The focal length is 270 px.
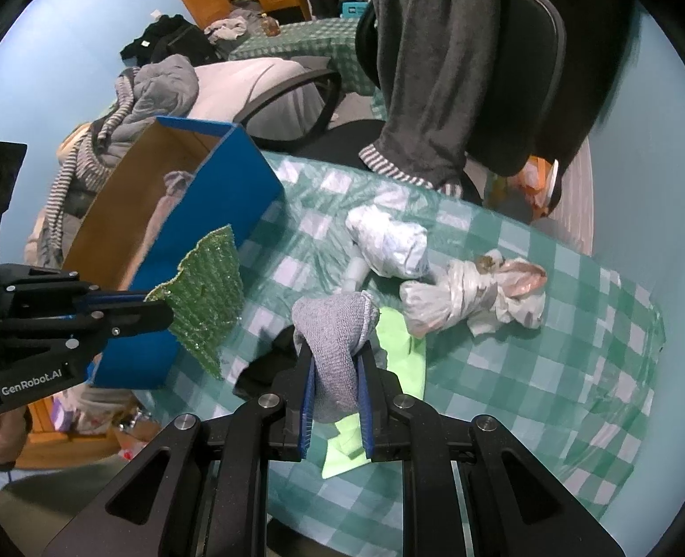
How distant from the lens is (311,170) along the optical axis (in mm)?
319

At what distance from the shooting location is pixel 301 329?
11.6 cm

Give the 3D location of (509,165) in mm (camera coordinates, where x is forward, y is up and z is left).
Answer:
(372, 190, -282)

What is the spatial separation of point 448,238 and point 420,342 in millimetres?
108

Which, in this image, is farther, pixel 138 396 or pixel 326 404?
pixel 138 396

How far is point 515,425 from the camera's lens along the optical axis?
18.8 centimetres

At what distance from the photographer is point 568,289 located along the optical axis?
212 millimetres

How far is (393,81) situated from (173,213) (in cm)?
51.8

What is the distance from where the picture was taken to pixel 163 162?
1.127 feet

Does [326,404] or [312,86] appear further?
[312,86]

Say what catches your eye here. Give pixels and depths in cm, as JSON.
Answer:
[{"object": "dark grey garment", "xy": [427, 77], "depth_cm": 39.4}, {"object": "grey sock", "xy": [336, 344], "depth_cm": 10.3}]

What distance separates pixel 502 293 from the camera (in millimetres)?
199

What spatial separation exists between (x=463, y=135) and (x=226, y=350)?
50.1 centimetres

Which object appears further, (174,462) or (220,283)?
(220,283)

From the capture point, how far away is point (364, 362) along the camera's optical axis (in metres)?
0.100

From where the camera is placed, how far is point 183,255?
0.232 m

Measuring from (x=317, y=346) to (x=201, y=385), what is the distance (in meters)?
0.234

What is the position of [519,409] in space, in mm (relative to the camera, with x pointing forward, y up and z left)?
(192, -119, -163)
